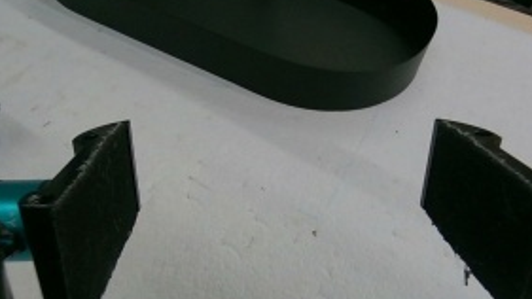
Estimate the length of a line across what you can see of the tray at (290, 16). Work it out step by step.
True span ~ 21.4 cm
Edges: (106, 25), (436, 25)
Span in pixels = 436 - 106 = 330 px
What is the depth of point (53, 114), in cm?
22.0
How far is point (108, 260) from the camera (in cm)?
9.3
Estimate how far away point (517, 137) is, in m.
0.243
